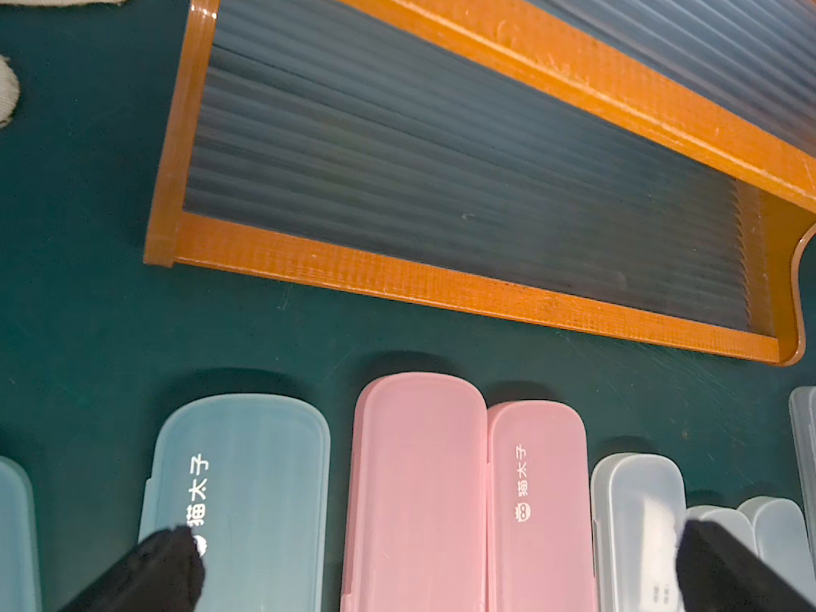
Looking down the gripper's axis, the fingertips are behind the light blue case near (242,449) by 0.09 meters.
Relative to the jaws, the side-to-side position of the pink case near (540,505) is 0.06 meters to the right.
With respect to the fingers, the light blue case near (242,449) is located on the left.
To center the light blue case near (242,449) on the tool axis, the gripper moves 0.08 meters to the left and 0.08 meters down.
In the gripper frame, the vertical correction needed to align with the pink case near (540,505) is 0.17 meters down.
